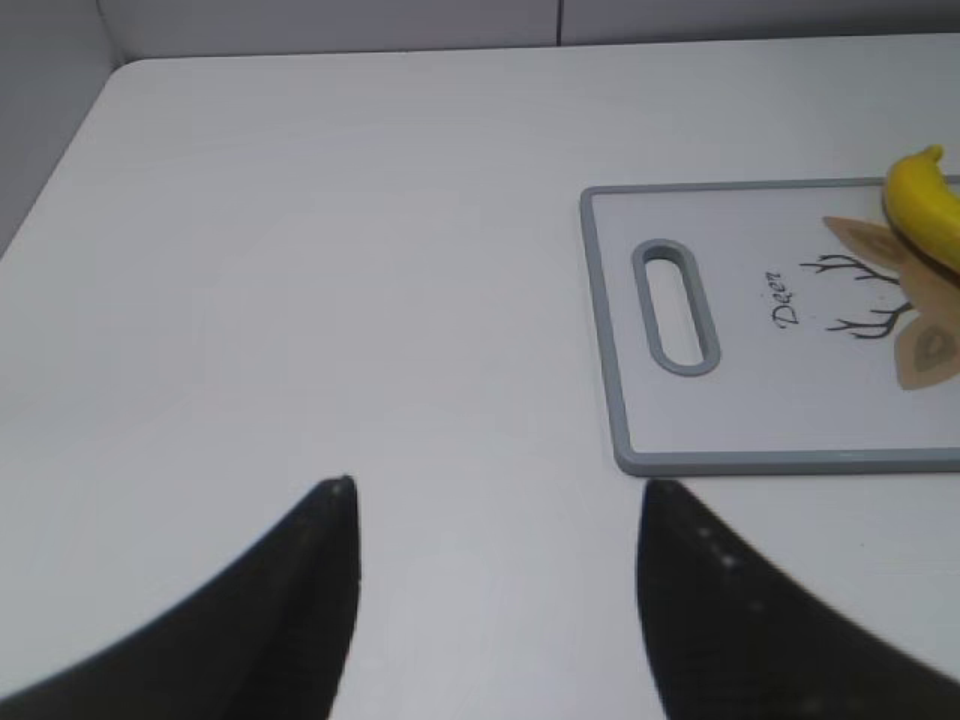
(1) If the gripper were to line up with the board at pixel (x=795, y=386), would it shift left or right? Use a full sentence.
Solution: Compared with the jaws, the board at pixel (x=795, y=386) is off to the right.
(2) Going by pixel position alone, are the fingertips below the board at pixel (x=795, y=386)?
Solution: Yes.
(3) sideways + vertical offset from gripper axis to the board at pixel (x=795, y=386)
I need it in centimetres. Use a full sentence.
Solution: Aligning the claw with the board at pixel (x=795, y=386) in gripper coordinates takes 16.7 centimetres to the right and 9.4 centimetres down.
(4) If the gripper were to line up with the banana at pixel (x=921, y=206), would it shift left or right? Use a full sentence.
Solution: Compared with the jaws, the banana at pixel (x=921, y=206) is off to the right.
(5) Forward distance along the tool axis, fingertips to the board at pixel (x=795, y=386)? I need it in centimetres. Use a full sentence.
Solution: Along the tool axis, the board at pixel (x=795, y=386) sits beyond the tool tip by 27.1 centimetres.
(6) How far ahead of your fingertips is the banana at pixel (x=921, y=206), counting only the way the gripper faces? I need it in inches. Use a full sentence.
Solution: Depth-wise, along the approach, the banana at pixel (x=921, y=206) lies in front of the fingers by 14.0 inches.
